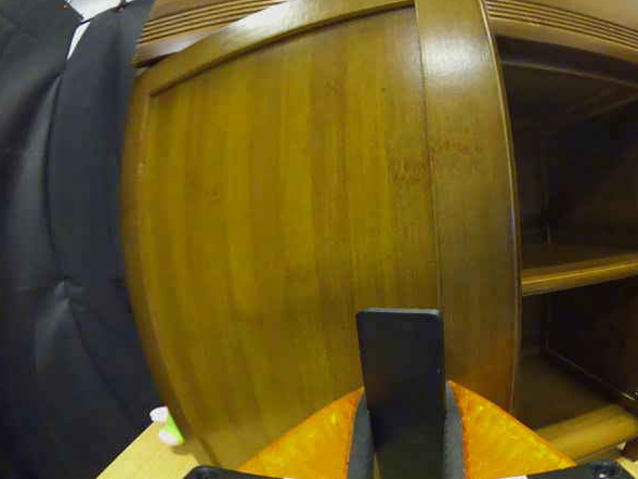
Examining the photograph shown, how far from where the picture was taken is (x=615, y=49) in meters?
0.193

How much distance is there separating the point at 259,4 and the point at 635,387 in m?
0.678

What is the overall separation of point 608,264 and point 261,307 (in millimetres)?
323

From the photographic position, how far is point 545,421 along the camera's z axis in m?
0.362

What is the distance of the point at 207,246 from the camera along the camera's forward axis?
201 millimetres

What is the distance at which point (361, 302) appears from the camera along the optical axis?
0.159 meters

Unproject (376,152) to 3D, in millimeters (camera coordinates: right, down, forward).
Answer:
(25, -45, 150)

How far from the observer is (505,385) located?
125 millimetres

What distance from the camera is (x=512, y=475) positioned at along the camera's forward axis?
59 mm

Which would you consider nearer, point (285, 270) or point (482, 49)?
point (482, 49)

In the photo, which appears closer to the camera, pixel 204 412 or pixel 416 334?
pixel 416 334

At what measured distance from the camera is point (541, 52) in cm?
21.8

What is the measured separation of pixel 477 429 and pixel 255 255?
0.463 ft

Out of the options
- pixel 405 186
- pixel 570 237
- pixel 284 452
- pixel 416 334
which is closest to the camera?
pixel 284 452

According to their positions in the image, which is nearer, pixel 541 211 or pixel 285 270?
pixel 285 270

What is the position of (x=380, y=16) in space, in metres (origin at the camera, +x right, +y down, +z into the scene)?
(0.024, -0.131, 0.143)

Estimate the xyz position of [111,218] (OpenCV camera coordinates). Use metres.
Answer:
(-0.584, -0.060, 0.835)

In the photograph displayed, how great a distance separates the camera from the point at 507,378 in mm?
125

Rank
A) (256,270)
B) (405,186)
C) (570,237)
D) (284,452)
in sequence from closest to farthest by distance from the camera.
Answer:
(284,452)
(405,186)
(256,270)
(570,237)

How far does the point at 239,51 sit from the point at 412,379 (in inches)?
8.57

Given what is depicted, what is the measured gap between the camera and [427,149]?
139 mm

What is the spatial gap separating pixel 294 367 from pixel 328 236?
86mm

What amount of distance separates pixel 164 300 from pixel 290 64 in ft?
0.626
